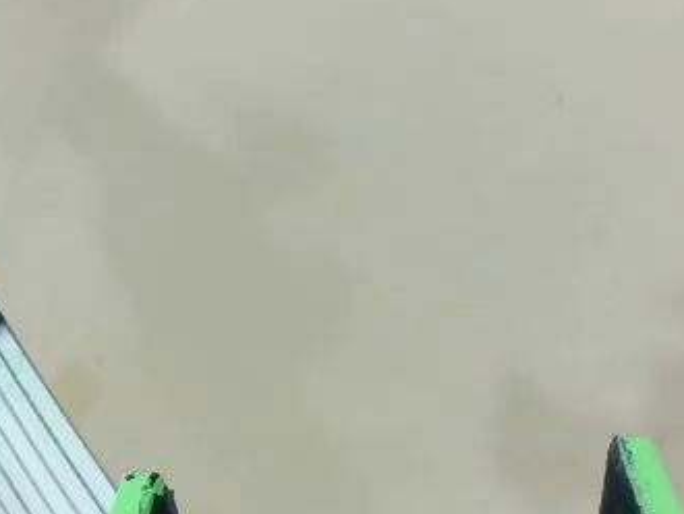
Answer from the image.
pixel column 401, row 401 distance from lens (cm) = 45.4
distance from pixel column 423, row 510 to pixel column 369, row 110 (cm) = 25.7
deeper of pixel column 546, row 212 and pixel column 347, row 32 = pixel column 347, row 32
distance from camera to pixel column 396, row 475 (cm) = 44.6
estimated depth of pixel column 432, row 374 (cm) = 44.9
